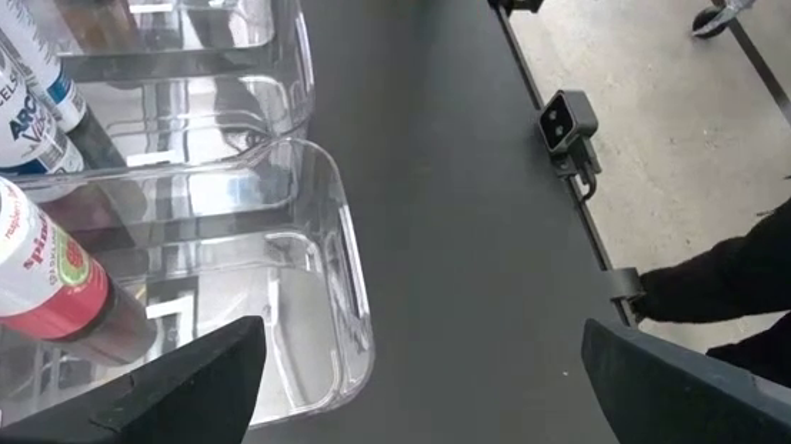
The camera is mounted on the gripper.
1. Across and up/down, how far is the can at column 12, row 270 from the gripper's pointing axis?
left: 20.4 cm and down: 2.9 cm
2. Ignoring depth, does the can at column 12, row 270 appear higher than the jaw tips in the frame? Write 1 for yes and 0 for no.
1
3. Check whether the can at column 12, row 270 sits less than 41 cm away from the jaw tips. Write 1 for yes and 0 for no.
1
